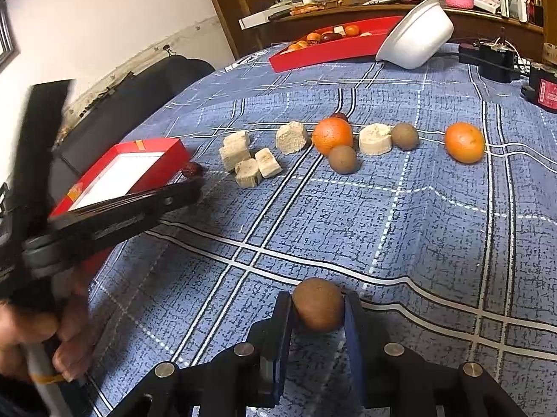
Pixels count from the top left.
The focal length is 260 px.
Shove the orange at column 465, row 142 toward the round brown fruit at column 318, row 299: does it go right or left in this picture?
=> Left.
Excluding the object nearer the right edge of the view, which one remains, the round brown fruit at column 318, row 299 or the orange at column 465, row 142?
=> The round brown fruit.
